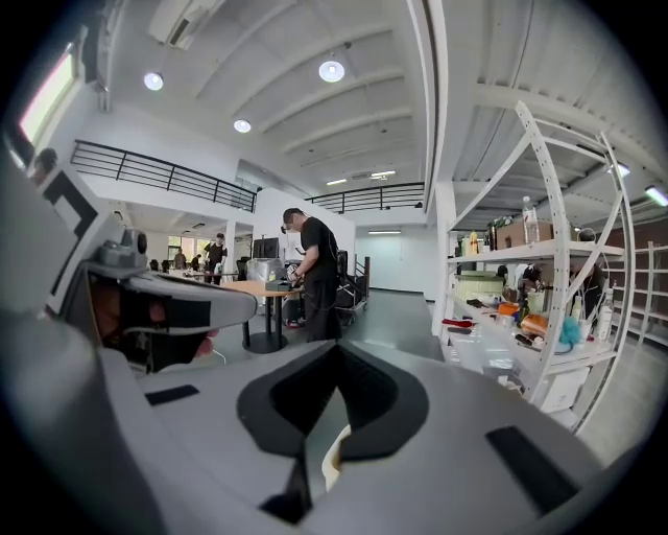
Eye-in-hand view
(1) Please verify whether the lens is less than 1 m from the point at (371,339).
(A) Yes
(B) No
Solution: B
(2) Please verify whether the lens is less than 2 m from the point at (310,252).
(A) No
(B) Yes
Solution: B
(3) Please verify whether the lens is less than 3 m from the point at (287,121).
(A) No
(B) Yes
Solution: A
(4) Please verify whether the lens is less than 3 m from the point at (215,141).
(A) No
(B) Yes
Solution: A
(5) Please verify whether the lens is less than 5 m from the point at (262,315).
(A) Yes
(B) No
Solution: A
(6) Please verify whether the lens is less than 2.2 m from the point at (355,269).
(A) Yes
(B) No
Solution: B
